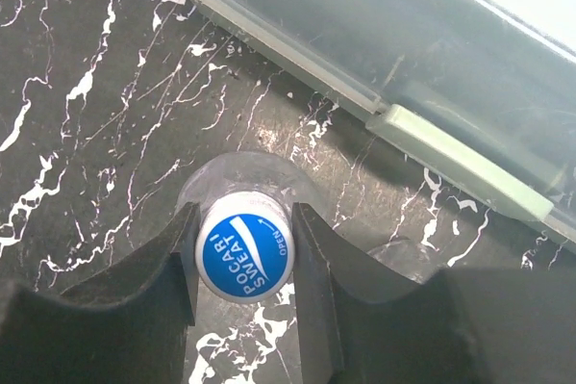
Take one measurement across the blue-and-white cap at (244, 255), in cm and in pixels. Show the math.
Real size ≈ 3.2 cm
Opposite edges: (244, 192), (244, 302)
Size in the image = 302 - 192 = 110 px
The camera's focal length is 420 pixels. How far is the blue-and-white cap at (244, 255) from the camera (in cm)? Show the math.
Distance from the camera = focal length · real size / size in the image = 420 · 3.2 / 110 = 12.2 cm
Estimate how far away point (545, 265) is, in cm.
32.2
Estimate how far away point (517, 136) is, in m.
0.18
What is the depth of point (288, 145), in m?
0.33
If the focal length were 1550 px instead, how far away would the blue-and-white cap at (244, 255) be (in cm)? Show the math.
Distance from the camera = focal length · real size / size in the image = 1550 · 3.2 / 110 = 45.1 cm
